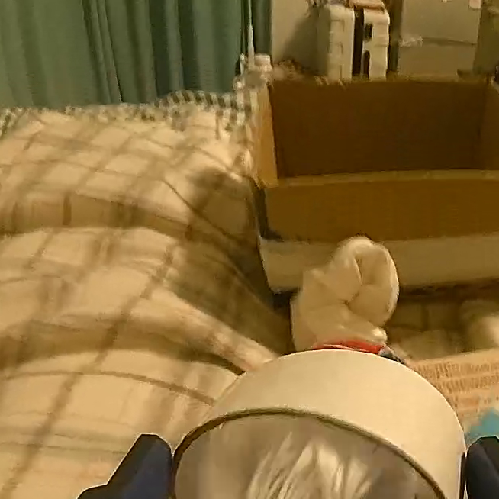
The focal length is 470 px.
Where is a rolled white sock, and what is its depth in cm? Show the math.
Location: (352, 284)
Edges: (295, 292), (399, 295)
Span in the image = sqrt((399 - 295)^2 + (295 - 292)^2) = 104 px
Actual span: about 6.6 cm
Distance = focal length * actual span / span in the image = 470 * 6.6 / 104 = 29.8 cm
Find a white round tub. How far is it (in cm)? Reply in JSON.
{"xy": [336, 469], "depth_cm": 9.6}
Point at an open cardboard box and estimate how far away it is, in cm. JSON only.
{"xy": [413, 178], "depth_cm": 25.8}
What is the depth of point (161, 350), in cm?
23.2
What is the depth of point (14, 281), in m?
0.24
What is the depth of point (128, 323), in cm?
22.6
